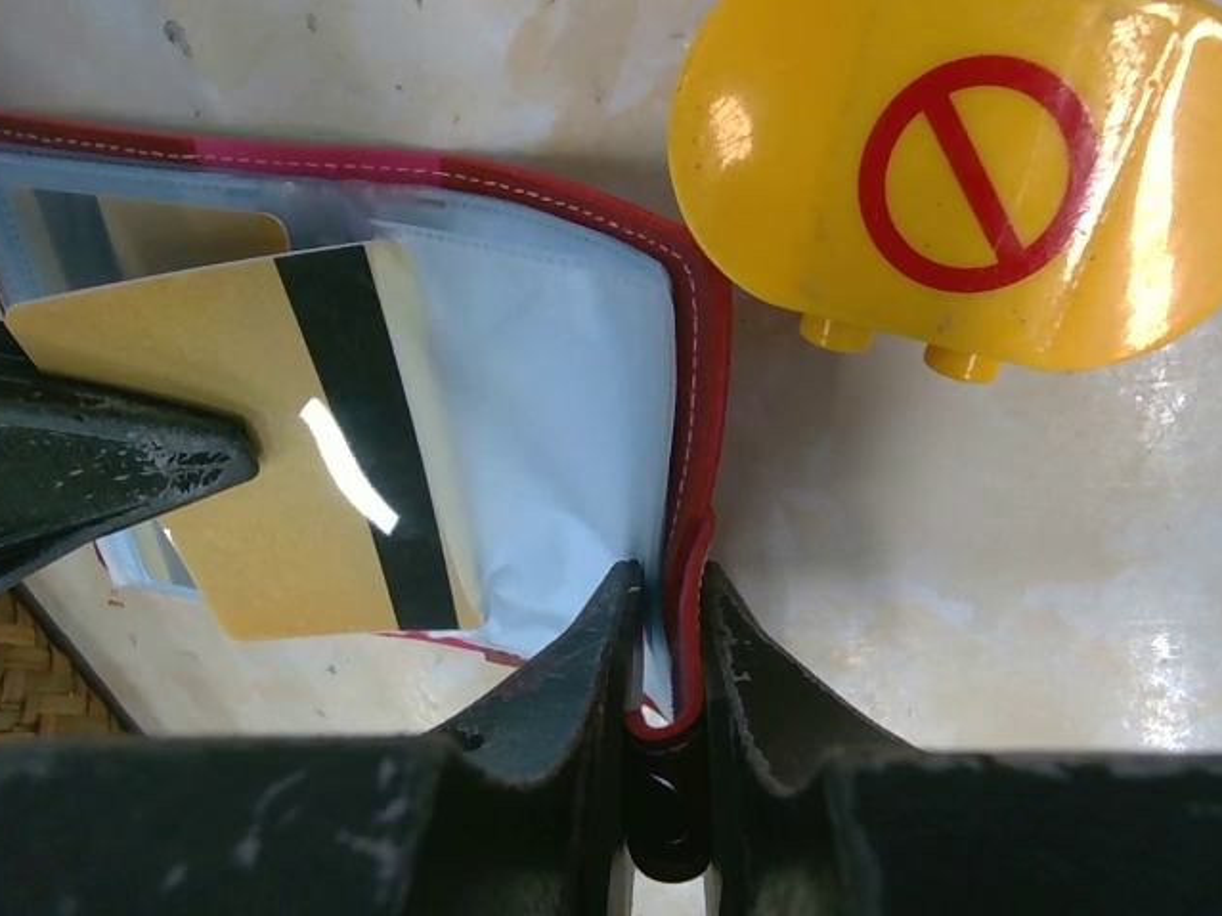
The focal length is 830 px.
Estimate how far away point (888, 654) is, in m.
0.157
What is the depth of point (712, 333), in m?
0.132
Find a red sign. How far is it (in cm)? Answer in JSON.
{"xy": [1010, 73], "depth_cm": 8.1}
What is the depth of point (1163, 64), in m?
0.078
